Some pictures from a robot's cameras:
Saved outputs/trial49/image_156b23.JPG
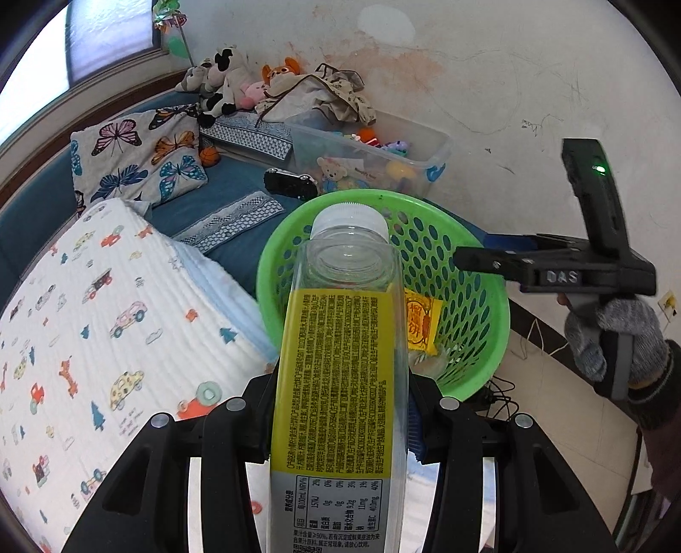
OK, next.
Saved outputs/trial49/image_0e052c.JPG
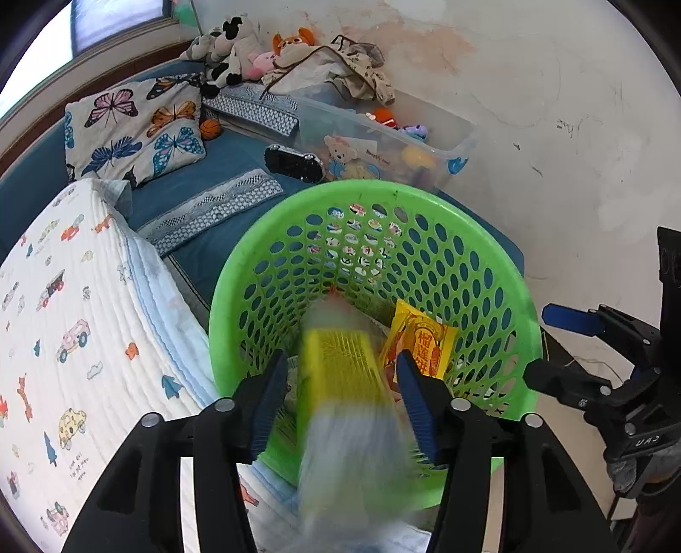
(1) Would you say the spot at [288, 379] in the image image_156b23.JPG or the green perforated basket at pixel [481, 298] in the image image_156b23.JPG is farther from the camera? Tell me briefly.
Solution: The green perforated basket at pixel [481, 298] in the image image_156b23.JPG is the farther one.
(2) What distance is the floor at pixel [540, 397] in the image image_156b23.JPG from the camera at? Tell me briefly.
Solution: Maybe 81.0 centimetres.
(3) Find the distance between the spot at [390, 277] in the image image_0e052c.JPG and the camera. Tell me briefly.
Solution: Roughly 33.3 centimetres.
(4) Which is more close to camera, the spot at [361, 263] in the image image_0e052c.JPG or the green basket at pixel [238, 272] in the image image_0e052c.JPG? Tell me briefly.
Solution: Looks like the green basket at pixel [238, 272] in the image image_0e052c.JPG.
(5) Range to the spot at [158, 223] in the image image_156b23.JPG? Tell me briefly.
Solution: Looks like 70.8 centimetres.
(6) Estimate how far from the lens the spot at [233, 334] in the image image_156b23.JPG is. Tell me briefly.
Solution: Depth: 20.3 centimetres.
